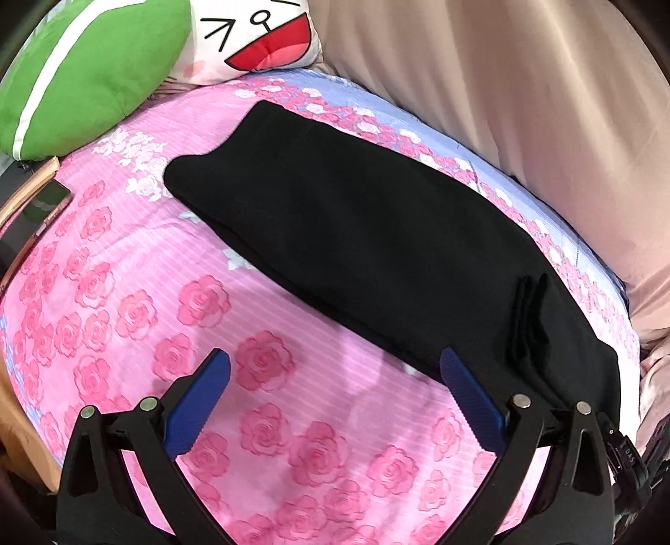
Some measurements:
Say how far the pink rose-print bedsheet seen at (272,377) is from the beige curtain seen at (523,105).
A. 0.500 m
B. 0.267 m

A

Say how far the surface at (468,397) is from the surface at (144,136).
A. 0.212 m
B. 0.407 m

B

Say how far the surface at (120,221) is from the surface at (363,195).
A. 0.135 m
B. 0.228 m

B

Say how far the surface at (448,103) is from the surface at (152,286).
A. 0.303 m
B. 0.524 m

B

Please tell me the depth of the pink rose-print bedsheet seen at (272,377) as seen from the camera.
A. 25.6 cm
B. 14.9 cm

B

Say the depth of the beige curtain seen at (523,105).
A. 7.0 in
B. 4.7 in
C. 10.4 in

C

